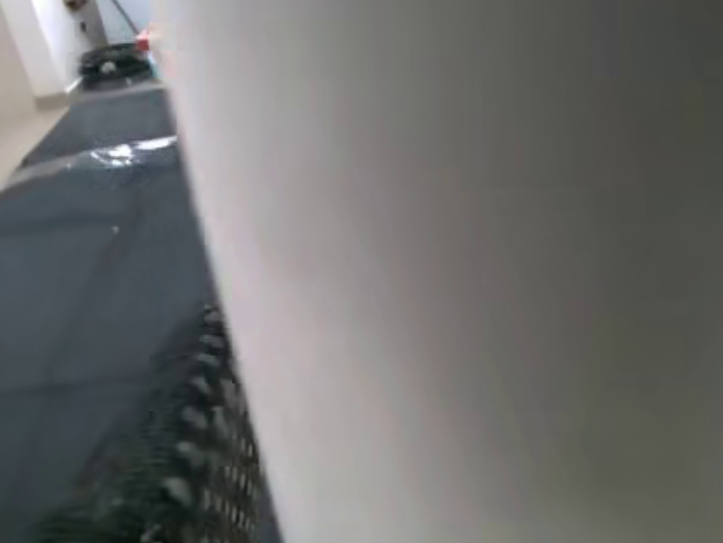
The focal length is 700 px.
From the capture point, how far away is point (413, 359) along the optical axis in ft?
0.167

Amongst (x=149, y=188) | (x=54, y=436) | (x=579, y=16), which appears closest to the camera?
(x=579, y=16)

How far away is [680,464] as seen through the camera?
0.168ft

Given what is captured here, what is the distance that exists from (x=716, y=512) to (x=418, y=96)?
4.0cm

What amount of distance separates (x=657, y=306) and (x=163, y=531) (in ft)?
0.150

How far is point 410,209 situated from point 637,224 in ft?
0.047

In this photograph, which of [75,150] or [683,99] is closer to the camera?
[683,99]

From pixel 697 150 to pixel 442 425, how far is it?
27 millimetres

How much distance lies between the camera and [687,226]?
0.042 metres

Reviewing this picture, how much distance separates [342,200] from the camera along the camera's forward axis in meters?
0.047

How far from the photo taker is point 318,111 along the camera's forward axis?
0.045 m

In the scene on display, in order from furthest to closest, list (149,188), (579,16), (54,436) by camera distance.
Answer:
1. (149,188)
2. (54,436)
3. (579,16)

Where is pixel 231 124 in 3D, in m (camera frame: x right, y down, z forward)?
(-0.009, -0.011, 0.050)

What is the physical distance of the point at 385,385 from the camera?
53 mm

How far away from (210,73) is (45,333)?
42.0cm

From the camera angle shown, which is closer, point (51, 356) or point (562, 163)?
point (562, 163)

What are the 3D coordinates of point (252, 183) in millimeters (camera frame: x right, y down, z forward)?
(-8, -7, 52)

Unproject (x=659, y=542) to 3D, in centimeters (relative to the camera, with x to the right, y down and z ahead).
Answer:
(2.4, 2.2, 5.5)

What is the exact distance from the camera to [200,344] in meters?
0.078

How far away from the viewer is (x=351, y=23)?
0.042 meters

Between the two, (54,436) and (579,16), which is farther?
(54,436)

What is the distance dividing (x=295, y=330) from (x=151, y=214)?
521mm

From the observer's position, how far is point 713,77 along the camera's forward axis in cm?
3.9
